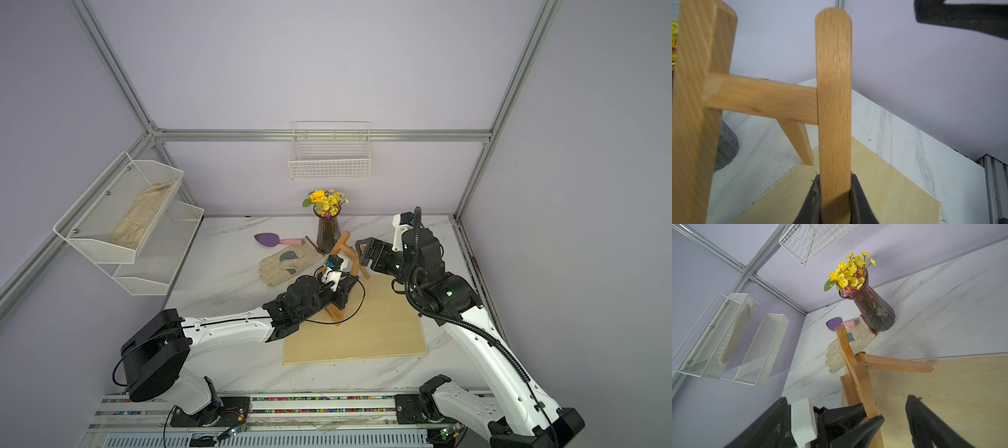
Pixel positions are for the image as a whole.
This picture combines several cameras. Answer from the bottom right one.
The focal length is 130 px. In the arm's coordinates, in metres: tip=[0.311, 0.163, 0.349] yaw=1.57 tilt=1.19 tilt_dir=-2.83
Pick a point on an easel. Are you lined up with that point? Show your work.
Easel: at (860, 380)
Going straight down, the gripper lands at: (930, 421)
Error right in the image ≈ -0.013 m
Error up in the image ≈ 0.027 m
Image right, in the arm's axes = (cos(yaw), sin(yaw)) = (cos(1.57), sin(1.57)) = (0.001, 1.000)
Image up, in the arm's axes = (-sin(yaw), cos(yaw)) = (-1.000, 0.001)
Move = error right × image right + error up × image up = -0.013 × (0.001, 1.000) + 0.027 × (-1.000, 0.001) = (-0.027, -0.013) m
New position = tip + move = (0.311, 0.163) + (-0.027, -0.013) = (0.284, 0.150) m
Distance to move = √((-0.027)² + (-0.013)²) = 0.030 m
Lined up (within 0.02 m)? 0.030 ≥ 0.02, so no
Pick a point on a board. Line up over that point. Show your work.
Board: at (963, 396)
Going straight down, the gripper lands at: (930, 421)
Error right in the image ≈ 0.081 m
Error up in the image ≈ 0.044 m
Image right, in the arm's axes = (cos(yaw), sin(yaw)) = (cos(1.57), sin(1.57)) = (0.001, 1.000)
Image up, in the arm's axes = (-sin(yaw), cos(yaw)) = (-1.000, 0.001)
Move = error right × image right + error up × image up = 0.081 × (0.001, 1.000) + 0.044 × (-1.000, 0.001) = (-0.044, 0.081) m
New position = tip + move = (0.311, 0.163) + (-0.044, 0.081) = (0.267, 0.244) m
Distance to move = √((-0.044)² + 0.081²) = 0.092 m
Already lined up (within 0.02 m)? 0.092 ≥ 0.02, so no
